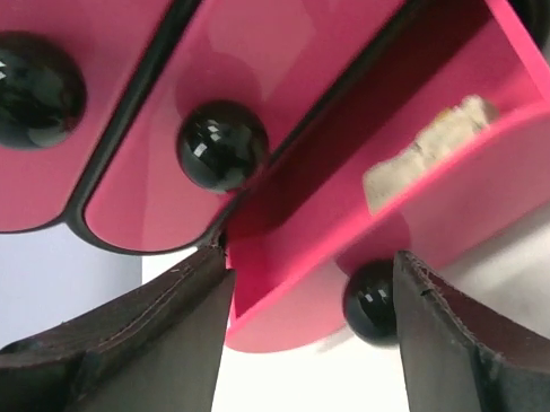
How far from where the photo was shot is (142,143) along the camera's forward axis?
17.5 centimetres

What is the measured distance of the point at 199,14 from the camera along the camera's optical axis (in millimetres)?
137

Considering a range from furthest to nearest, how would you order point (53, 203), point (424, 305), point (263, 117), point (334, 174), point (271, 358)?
point (271, 358) > point (334, 174) > point (53, 203) > point (263, 117) > point (424, 305)

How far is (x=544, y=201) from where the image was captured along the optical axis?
14.8cm

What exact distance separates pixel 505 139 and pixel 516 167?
15 millimetres

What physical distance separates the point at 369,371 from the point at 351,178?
87mm

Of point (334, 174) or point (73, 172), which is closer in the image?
point (73, 172)

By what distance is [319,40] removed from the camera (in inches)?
5.83

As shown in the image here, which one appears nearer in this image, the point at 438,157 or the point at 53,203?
the point at 438,157

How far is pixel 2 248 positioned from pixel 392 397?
41.1 centimetres

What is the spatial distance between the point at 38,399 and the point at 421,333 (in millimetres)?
72

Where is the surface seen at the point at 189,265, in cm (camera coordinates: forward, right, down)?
(12.6, -2.1, 1.5)

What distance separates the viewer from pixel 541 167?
0.131m

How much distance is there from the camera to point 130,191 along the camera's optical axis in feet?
0.642

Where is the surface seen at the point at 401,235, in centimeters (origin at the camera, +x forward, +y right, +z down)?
(15.3, 4.1, 0.9)

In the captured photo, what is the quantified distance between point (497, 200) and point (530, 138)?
0.094ft

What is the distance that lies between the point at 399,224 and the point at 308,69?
0.057 m

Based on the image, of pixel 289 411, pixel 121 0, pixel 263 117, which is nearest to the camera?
pixel 121 0

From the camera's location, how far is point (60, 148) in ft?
0.555

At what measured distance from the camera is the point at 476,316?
0.088 metres

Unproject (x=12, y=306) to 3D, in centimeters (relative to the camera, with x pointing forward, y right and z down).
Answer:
(45.5, -23.0, 8.9)

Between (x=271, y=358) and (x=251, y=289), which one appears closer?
(x=251, y=289)

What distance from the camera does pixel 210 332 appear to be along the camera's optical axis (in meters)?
0.129
